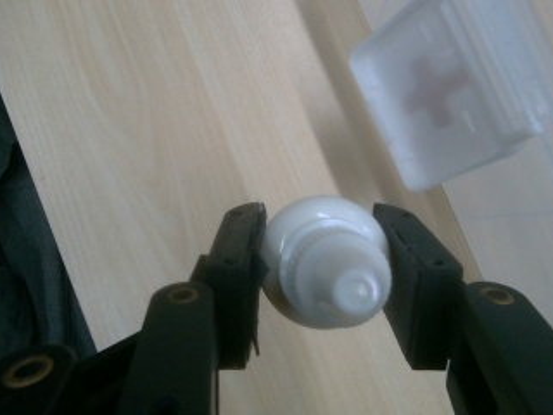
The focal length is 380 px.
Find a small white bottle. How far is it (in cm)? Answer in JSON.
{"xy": [324, 246], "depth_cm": 7.9}
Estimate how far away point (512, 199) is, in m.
0.217
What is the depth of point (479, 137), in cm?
13.8
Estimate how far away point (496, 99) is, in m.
0.124
